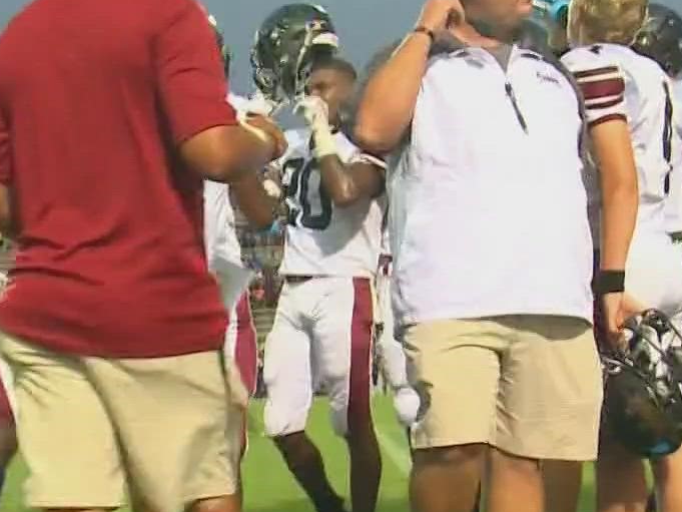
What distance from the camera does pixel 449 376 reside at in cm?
453

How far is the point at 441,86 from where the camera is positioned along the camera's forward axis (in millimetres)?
4682

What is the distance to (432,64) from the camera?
473 centimetres

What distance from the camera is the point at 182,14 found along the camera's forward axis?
147 inches

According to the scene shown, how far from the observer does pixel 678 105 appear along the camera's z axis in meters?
5.91

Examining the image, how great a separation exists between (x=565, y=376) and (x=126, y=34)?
167cm

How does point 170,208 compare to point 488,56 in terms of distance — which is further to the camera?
point 488,56

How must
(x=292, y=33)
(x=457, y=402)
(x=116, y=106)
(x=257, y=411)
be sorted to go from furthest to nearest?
1. (x=257, y=411)
2. (x=292, y=33)
3. (x=457, y=402)
4. (x=116, y=106)

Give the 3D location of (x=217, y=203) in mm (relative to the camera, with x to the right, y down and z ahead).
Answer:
(-469, -198, 6376)

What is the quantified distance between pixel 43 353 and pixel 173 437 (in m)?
0.35

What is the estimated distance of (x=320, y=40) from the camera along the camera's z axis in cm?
658

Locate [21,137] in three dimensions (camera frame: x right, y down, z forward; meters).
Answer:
(-0.72, -0.27, 3.78)

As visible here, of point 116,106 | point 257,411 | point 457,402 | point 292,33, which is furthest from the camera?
point 257,411

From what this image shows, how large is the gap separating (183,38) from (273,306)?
3343 centimetres

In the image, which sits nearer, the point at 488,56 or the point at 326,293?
the point at 488,56

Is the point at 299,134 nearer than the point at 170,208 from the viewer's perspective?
No

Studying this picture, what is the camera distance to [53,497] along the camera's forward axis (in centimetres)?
368

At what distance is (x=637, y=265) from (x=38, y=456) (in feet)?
7.93

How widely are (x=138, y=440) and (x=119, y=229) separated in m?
0.47

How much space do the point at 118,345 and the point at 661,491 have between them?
236 centimetres

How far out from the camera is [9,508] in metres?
9.80

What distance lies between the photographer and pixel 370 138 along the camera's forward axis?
464cm

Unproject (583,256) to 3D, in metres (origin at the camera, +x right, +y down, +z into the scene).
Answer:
(0.67, 0.00, 4.70)
